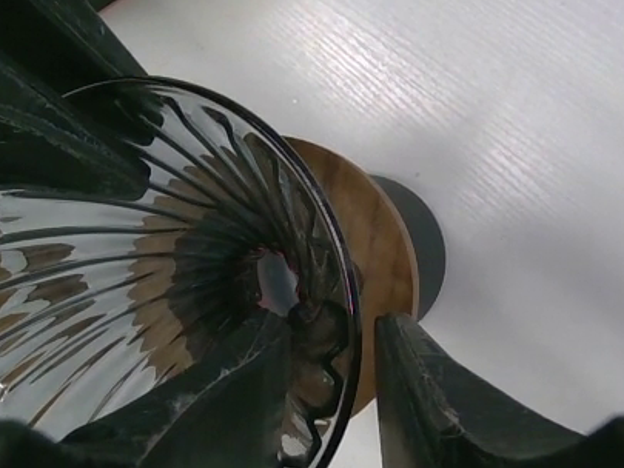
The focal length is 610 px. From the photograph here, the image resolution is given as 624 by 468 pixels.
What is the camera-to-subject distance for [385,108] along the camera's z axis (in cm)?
32.6

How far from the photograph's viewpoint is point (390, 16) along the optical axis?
0.32 meters

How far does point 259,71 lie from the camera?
0.35m

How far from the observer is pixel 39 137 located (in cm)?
12.4

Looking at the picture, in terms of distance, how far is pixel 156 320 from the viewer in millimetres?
186

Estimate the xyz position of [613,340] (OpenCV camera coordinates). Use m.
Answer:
(0.150, 0.053, 0.291)

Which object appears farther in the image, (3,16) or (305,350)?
(305,350)

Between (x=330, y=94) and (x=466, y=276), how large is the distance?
124 millimetres

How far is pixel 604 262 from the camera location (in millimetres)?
291

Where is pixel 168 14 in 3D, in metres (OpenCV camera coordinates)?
(-0.086, -0.132, 0.368)

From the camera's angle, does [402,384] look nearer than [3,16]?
Yes

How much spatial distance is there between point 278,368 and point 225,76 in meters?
0.26

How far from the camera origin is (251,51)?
1.150 ft

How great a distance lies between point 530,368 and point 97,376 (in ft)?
0.72

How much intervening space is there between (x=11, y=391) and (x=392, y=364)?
10.7 centimetres

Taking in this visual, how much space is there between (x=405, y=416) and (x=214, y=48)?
0.31 m

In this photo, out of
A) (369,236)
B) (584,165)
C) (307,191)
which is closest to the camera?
(307,191)

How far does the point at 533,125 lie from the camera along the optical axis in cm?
30.1

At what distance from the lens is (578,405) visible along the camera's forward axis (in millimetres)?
297

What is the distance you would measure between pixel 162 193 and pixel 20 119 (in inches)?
2.28

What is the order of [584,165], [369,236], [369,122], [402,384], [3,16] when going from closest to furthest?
1. [402,384]
2. [3,16]
3. [369,236]
4. [584,165]
5. [369,122]

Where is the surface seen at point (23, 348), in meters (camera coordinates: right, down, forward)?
(-0.077, 0.031, 0.166)
